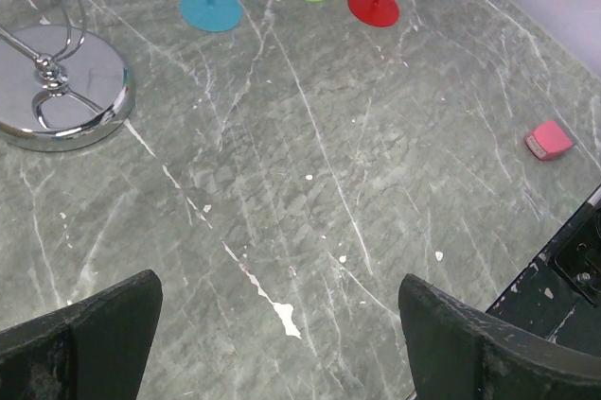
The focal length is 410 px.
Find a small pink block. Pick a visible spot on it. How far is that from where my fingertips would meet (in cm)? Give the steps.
Where the fingertips would meet: pixel (278, 277), depth ≈ 14.9 cm
Small pink block: pixel (548, 141), depth ≈ 50.3 cm
Ahead = object depth - fingertip depth = 50.3 - 14.9 = 35.4 cm
Right of the fingertips ≈ 32.1 cm
Down from the fingertips ≈ -12.7 cm
Total distance = √(ahead² + right² + down²) = √(35.4² + 32.1² + (-12.7)²) = 49.4 cm
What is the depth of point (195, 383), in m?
0.337
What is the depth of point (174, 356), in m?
0.341
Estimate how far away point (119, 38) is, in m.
0.456
